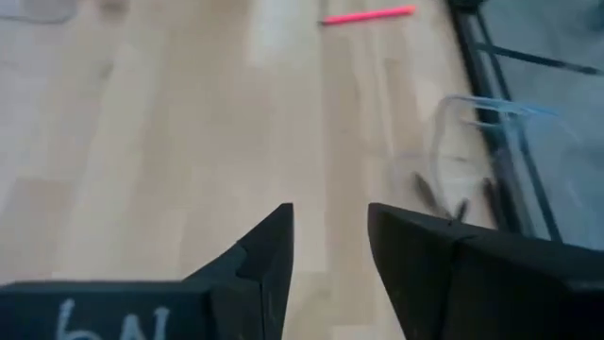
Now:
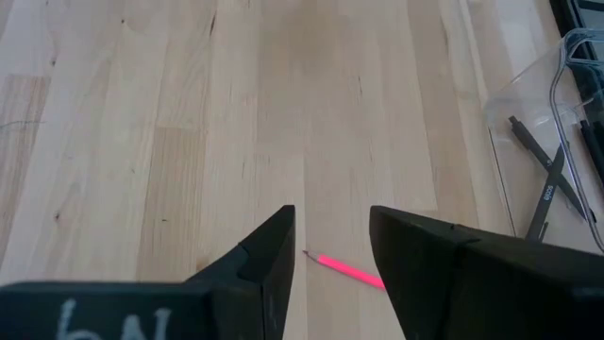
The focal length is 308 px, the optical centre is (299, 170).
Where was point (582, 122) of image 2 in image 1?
[488, 179]
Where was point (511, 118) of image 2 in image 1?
[414, 173]
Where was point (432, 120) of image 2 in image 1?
[335, 175]
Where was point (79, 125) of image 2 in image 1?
out of view
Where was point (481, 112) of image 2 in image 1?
[387, 168]
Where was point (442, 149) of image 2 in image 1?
[342, 206]
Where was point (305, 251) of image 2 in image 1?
hidden
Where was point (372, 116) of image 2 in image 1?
[270, 171]
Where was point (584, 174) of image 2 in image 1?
hidden
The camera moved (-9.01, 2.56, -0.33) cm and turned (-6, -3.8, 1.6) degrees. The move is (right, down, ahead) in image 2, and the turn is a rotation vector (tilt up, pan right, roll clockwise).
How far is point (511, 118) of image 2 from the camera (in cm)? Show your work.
In image 1: (414, 173)
Lens distortion: small
Without the rotation = (414, 173) rotated by (6, 3.8, -1.6) degrees = (438, 137)
Parallax in x = 438 − 511 = -73 px
Pixels from centre = 438 − 299 = 139 px
Depth = (focal length × move right − pixels from centre × move ahead) ÷ parallax = (308 × (-9.01) − 139 × (-0.33)) ÷ (-73) = (-2775.08 − (-45.87)) ÷ (-73) = -2729.21 ÷ (-73) = 37.4 cm
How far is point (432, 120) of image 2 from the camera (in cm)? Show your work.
In image 1: (335, 175)
Lens distortion: small
Without the rotation = (335, 175) rotated by (6, 3.8, -1.6) degrees = (356, 141)
Parallax in x = 356 − 432 = -76 px
Pixels from centre = 356 − 299 = 57 px
Depth = (focal length × move right − pixels from centre × move ahead) ÷ parallax = (308 × (-9.01) − 57 × (-0.33)) ÷ (-76) = (-2775.08 − (-18.81)) ÷ (-76) = -2756.27 ÷ (-76) = 36.3 cm
